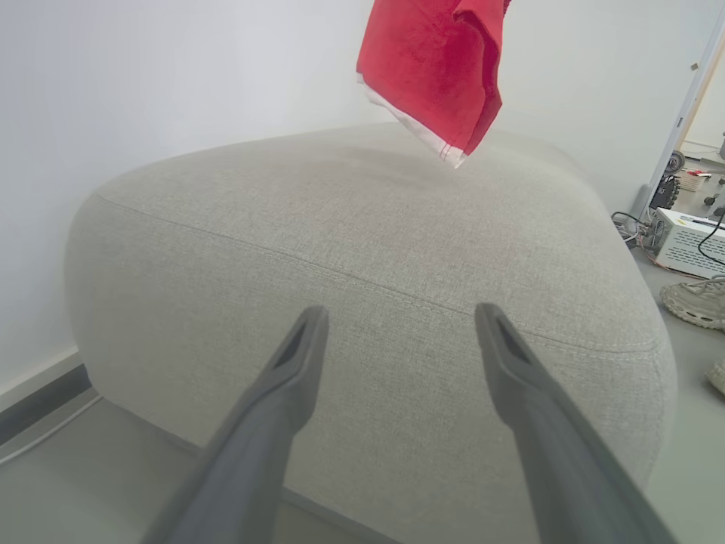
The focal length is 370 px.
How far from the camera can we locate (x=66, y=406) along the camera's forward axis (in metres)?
0.521

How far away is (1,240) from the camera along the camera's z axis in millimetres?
418

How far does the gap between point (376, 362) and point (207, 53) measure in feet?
1.740

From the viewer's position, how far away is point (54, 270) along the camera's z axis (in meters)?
0.481

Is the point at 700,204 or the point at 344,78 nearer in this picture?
the point at 344,78

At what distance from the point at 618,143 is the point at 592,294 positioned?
1.290 metres

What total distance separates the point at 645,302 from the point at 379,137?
0.421 m

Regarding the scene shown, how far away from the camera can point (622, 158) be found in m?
1.204

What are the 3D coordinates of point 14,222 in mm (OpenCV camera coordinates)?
(-369, -53, 423)

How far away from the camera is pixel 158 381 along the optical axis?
1.104 feet

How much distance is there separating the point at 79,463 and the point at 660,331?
0.601 meters

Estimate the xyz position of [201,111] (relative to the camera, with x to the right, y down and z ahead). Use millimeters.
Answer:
(-240, -241, 575)

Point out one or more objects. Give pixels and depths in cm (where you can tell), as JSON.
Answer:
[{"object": "red garment", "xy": [435, 76]}, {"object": "seat", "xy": [377, 241], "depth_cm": 27.3}]

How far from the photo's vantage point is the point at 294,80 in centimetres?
72.2

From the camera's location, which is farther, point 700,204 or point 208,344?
point 700,204

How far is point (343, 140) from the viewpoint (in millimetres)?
506

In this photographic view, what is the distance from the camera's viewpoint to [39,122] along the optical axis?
15.92 inches

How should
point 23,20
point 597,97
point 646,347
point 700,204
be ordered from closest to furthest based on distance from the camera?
point 646,347 → point 23,20 → point 597,97 → point 700,204
